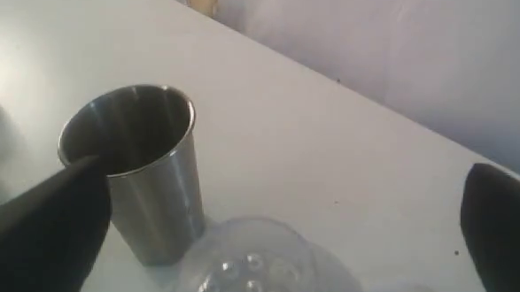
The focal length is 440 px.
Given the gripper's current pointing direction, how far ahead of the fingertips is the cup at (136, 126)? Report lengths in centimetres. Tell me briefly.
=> Estimated 21.1cm.
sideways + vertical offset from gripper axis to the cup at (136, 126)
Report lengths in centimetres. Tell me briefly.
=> Go 11.3cm left and 7.5cm down.
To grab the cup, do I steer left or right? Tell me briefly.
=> Left, judging by the image.
